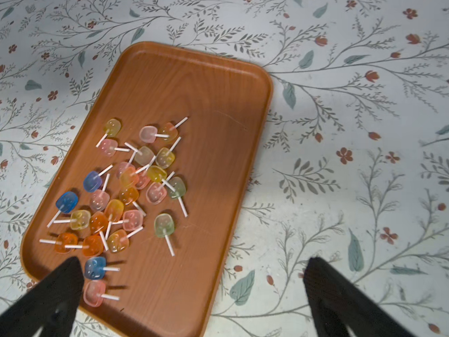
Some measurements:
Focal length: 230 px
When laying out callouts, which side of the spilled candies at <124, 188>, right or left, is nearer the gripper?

right

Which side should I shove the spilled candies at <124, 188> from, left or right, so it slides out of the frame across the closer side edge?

right

